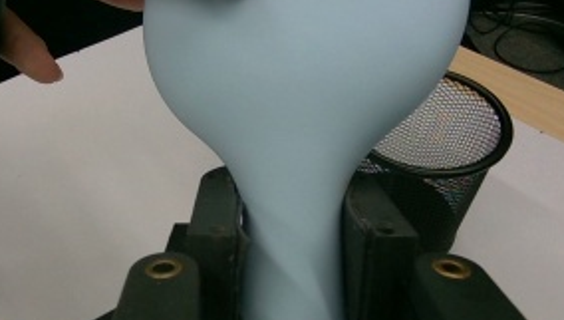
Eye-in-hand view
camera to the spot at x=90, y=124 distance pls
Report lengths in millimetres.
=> 391 mm
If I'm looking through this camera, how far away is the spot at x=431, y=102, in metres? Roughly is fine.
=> 0.28 m
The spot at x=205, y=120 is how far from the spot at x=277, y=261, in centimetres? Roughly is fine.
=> 3 cm
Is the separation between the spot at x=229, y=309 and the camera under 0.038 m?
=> No
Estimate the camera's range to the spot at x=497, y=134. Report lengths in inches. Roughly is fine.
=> 9 in
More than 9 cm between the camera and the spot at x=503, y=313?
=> No
